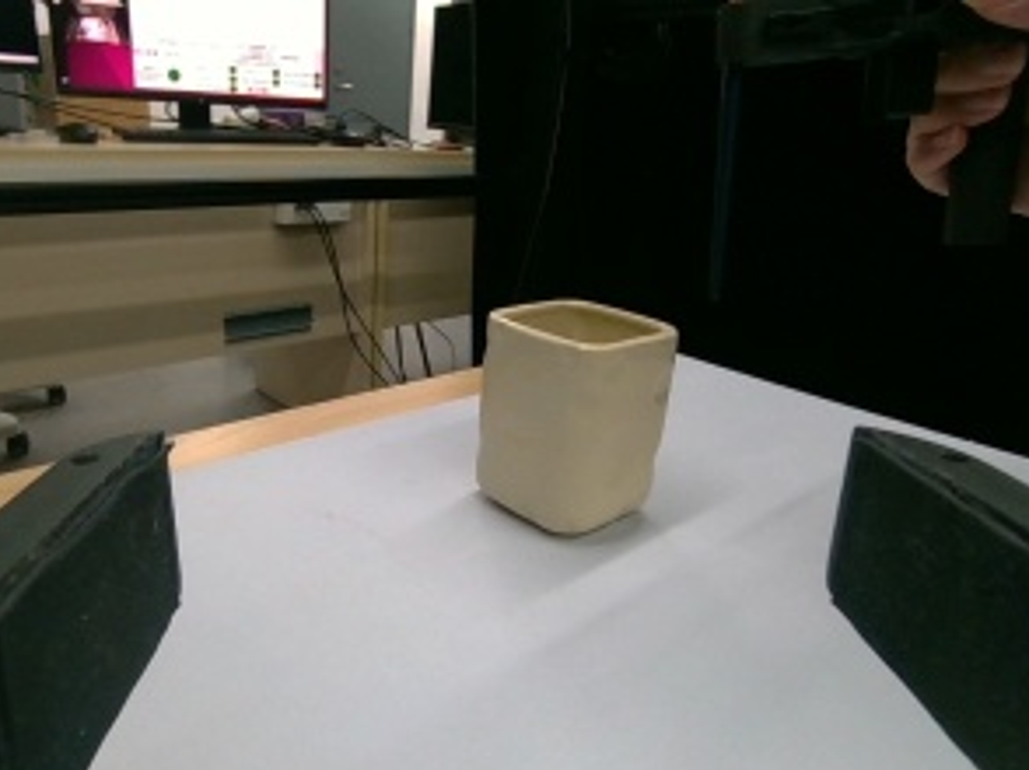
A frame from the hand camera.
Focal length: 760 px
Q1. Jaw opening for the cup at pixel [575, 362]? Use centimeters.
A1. I'd put it at 9.4 centimeters.

